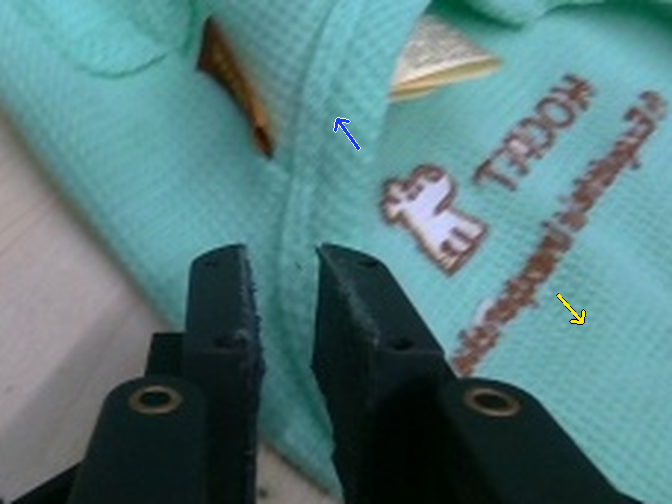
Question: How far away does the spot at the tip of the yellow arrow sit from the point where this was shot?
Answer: About 11.7 centimeters.

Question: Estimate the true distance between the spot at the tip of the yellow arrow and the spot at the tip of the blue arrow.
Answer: About 5.5 centimeters.

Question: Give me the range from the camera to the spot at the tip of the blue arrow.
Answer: About 10.4 centimeters.

